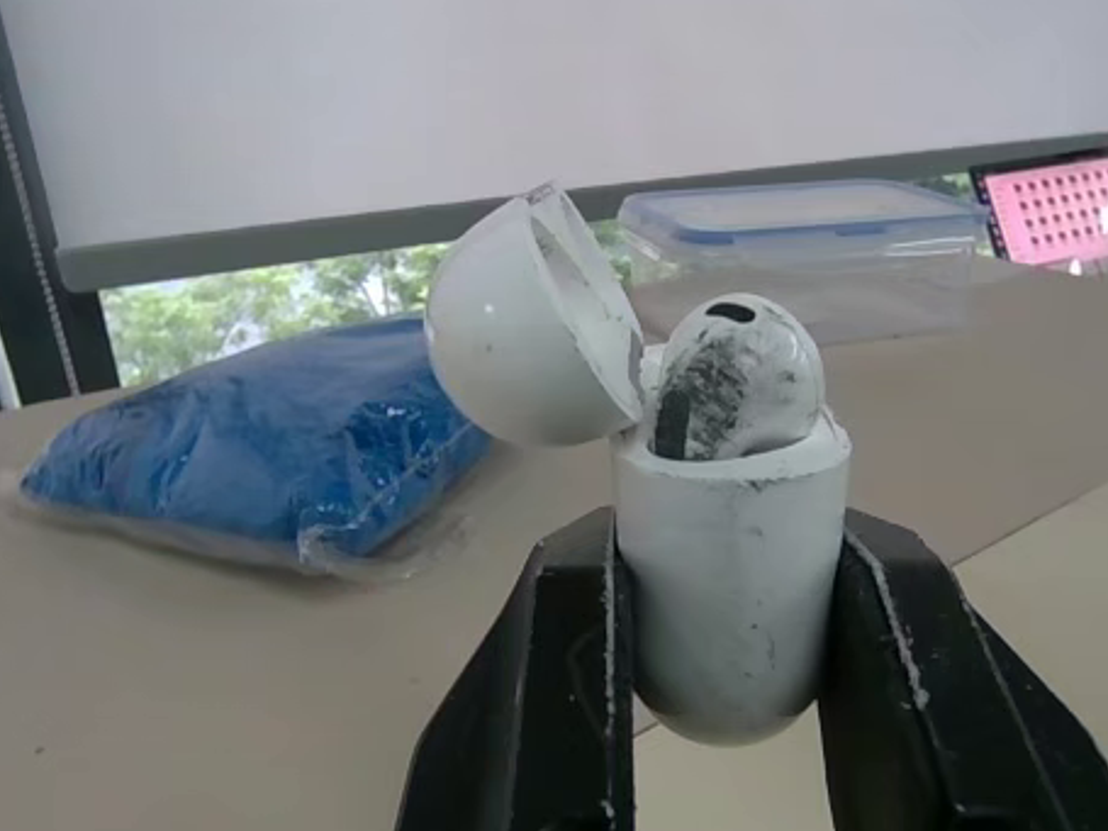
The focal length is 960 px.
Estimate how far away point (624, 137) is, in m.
0.794
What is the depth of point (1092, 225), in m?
0.961
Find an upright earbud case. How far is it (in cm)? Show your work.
Position in the image: (729, 586)
Opposite edges: (522, 199), (819, 665)
Size in pixels = sqrt((819 - 522)**2 + (665 - 199)**2) = 553 px
Real size ~ 4.6 cm
Distance = focal length * real size / size in pixels = 960 * 4.6 / 553 = 8.0 cm
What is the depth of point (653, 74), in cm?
78.8
